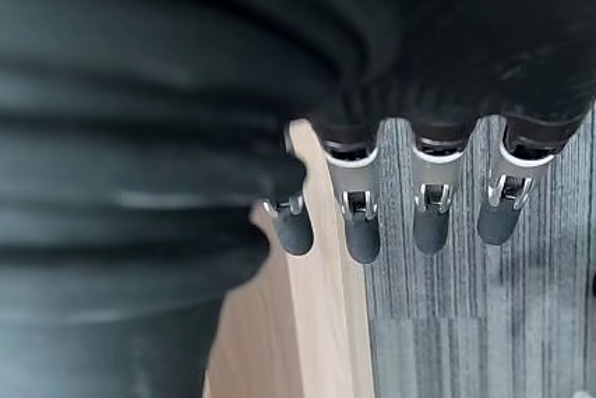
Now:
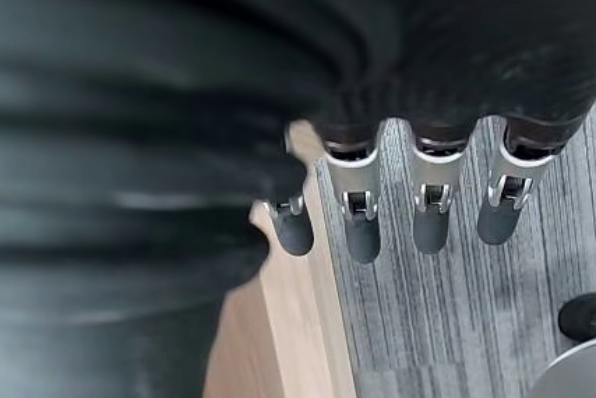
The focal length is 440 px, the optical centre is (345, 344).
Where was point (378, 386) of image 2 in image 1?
[394, 334]
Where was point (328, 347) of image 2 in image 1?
[347, 291]
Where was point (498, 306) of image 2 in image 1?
[531, 262]
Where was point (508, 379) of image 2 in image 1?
[531, 339]
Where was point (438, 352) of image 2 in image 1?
[461, 305]
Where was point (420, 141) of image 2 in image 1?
on the gripper
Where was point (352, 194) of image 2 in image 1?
on the gripper
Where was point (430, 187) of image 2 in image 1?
on the gripper
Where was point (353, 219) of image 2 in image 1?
on the gripper
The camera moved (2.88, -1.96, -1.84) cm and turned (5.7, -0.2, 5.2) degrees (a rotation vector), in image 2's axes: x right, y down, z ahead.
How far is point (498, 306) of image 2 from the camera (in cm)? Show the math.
In image 1: (531, 262)
Lens distortion: small
With the camera's turn undone = (531, 262) rotated by (-5.7, 0.2, -5.2) degrees = (524, 290)
Disparity in x = 524 - 498 = 26 px
Pixels from centre = 524 - 345 = 179 px
Depth = (focal length * move right - pixels from centre * move ahead) / disparity = (440 * 2.88 - 179 * (-1.84)) / 26 = (1267.2 - (-329.36)) / 26 = 1596.56 / 26 = 61.4 cm
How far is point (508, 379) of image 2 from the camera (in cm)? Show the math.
In image 1: (531, 339)
Lens distortion: small
With the camera's turn undone = (531, 339) rotated by (-5.7, 0.2, -5.2) degrees = (534, 366)
Disparity in x = 534 - 508 = 26 px
Pixels from centre = 534 - 345 = 189 px
Depth = (focal length * move right - pixels from centre * move ahead) / disparity = (440 * 2.88 - 189 * (-1.84)) / 26 = (1267.2 - (-347.76)) / 26 = 1614.96 / 26 = 62.1 cm
